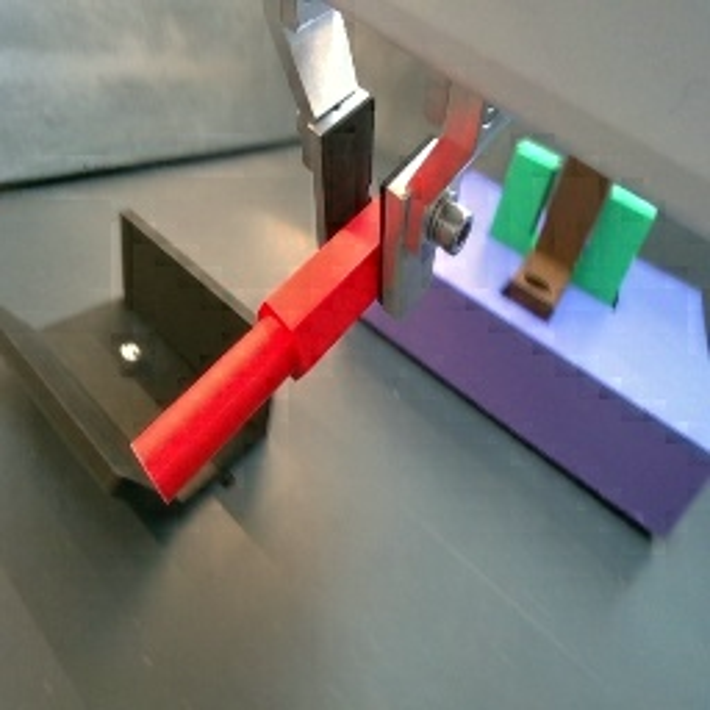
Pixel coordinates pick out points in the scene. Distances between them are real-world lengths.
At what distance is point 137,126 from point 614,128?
438 millimetres

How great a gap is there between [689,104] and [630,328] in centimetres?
28.8

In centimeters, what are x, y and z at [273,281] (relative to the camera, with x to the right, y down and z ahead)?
(-5.7, -4.2, 33.3)

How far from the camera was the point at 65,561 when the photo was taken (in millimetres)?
164

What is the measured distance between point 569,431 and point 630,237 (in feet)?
0.397

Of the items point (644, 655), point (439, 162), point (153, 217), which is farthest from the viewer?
point (153, 217)

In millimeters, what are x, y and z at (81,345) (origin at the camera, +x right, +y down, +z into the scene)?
(-142, -4, 230)

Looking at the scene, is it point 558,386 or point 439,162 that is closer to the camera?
point 439,162

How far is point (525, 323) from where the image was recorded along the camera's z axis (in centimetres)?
26.4

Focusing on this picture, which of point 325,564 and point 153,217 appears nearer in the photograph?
point 325,564

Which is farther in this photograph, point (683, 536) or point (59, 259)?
point (59, 259)

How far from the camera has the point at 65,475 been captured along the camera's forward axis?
0.613ft

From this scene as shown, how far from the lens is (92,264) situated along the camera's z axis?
0.292 metres

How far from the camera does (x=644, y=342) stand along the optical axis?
287mm

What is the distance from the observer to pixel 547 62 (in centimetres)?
6.4

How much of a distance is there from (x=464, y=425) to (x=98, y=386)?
20.9 centimetres

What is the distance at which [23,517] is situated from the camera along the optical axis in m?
0.171

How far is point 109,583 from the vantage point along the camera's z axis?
163mm

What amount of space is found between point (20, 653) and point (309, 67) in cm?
16.8

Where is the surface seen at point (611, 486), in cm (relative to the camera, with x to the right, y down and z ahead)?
(15.4, 5.8, 25.1)

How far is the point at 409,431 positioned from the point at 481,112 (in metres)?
0.173

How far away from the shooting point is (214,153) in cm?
46.9

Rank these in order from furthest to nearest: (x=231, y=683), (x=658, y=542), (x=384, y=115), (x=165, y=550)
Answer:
(x=384, y=115)
(x=658, y=542)
(x=165, y=550)
(x=231, y=683)
